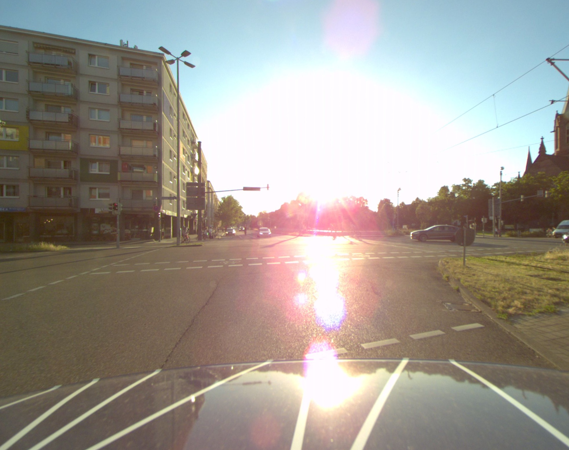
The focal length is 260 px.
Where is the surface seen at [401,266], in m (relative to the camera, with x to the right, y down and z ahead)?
(4.27, 1.51, 9.06)

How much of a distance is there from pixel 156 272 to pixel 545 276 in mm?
12304

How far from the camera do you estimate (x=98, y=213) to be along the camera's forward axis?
30.6 metres

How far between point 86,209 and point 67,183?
308 centimetres

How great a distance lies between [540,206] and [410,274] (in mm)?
75279

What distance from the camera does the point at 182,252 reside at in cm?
1611

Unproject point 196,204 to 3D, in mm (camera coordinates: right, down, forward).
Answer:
(-10086, -2434, 32974)

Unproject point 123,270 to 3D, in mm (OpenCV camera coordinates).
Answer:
(-5919, 1699, 10789)

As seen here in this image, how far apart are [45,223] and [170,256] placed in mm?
26395

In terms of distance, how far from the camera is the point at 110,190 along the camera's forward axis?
101 ft

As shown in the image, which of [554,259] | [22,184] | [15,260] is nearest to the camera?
[554,259]

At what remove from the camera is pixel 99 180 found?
3068cm

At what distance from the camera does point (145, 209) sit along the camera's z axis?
3056 cm

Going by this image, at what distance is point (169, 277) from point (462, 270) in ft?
30.4

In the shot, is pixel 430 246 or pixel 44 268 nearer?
pixel 44 268

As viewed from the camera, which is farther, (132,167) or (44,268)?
(132,167)

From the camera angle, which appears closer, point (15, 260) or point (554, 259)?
point (554, 259)

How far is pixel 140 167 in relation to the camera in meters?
35.4

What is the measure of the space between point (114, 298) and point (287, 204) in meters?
47.1

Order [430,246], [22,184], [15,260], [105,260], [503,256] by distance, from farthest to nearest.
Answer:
[22,184] > [430,246] > [15,260] > [105,260] > [503,256]

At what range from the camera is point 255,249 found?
17.0 m

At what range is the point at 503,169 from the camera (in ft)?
142

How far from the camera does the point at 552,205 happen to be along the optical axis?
175 feet
